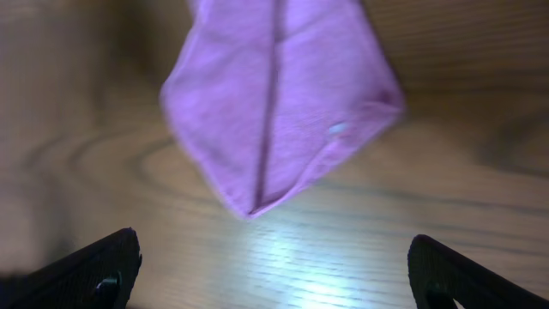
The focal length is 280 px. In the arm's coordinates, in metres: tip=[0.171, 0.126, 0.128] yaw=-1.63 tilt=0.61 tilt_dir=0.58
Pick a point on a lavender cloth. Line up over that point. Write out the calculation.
Lavender cloth: at (280, 93)
Going straight down, the gripper lands at: (339, 204)
Gap right in the picture ≈ -0.049 m
Gap up in the picture ≈ 0.094 m
Picture right, in the arm's axes = (cos(yaw), sin(yaw)) = (cos(-1.63), sin(-1.63)) = (-0.059, -0.998)
Picture up, in the arm's axes = (-sin(yaw), cos(yaw)) = (0.998, -0.059)
Move = gap right × picture right + gap up × picture up = -0.049 × (-0.059, -0.998) + 0.094 × (0.998, -0.059) = (0.097, 0.043) m
New position = tip + move = (0.171, 0.126) + (0.097, 0.043) = (0.268, 0.169) m
Distance to move = √(0.097² + 0.043²) = 0.106 m
Lined up before moving (within 0.02 m)? 0.106 ≥ 0.02, so no
